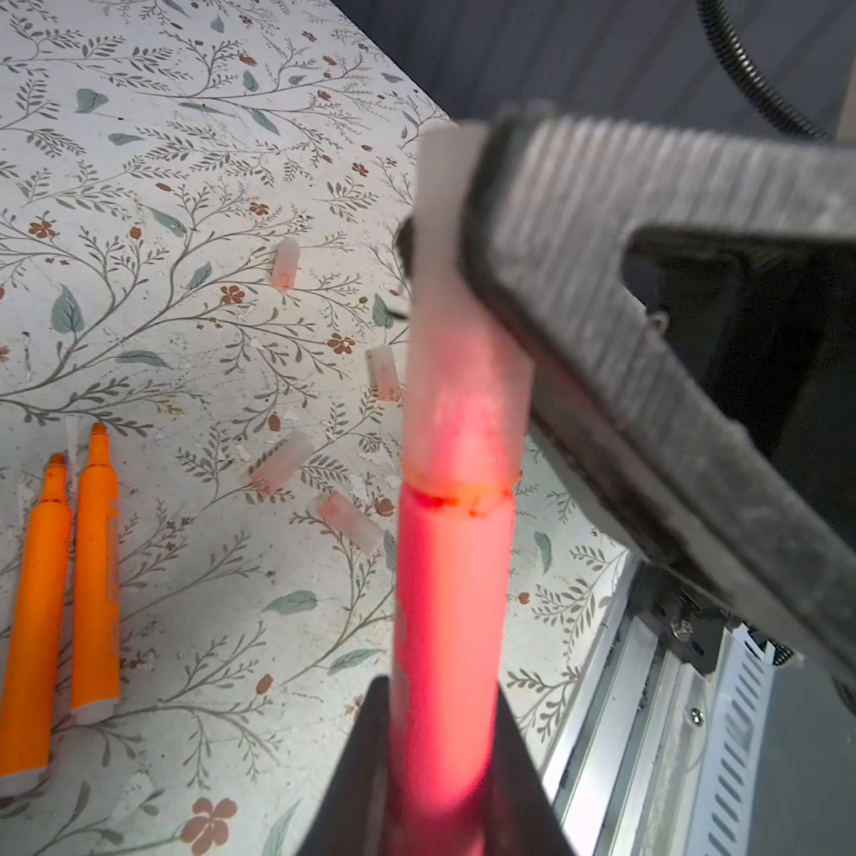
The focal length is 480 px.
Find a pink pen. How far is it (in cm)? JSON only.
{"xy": [446, 690], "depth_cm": 6.3}
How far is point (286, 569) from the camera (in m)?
0.246
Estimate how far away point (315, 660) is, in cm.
23.1
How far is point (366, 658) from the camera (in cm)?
24.2
